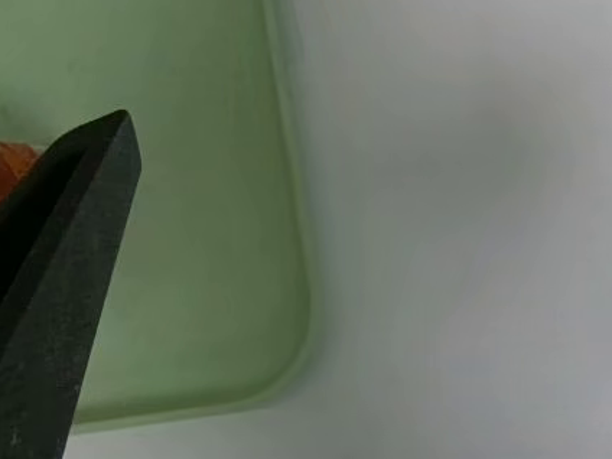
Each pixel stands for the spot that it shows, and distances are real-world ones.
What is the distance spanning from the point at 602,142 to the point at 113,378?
0.18 m

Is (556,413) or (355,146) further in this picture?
(355,146)

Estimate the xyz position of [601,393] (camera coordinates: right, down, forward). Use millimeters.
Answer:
(92, 51, 285)

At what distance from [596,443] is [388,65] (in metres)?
0.14

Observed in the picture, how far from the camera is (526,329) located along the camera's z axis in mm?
292

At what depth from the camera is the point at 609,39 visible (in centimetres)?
28.5

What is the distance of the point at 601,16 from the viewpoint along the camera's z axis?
28.5 centimetres

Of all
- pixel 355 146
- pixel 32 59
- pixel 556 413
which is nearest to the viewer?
pixel 556 413

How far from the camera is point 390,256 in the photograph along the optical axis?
30.6 centimetres

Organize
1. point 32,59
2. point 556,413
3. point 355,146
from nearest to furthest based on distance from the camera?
point 556,413 < point 355,146 < point 32,59

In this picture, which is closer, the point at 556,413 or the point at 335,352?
the point at 556,413

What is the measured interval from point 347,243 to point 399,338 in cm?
3.6

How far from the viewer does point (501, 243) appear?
29.5cm

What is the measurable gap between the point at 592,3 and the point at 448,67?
5.0 cm

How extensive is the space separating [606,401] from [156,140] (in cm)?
17.3

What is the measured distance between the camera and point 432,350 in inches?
11.88

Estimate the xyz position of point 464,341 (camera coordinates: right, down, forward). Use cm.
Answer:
(5.1, 3.6, 29.9)

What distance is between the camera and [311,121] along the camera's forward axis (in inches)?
12.41

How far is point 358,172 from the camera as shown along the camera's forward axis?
1.017ft

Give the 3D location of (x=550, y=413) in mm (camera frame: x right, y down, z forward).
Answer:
(77, 58, 290)

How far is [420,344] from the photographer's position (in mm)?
303

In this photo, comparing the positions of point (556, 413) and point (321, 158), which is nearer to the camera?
point (556, 413)
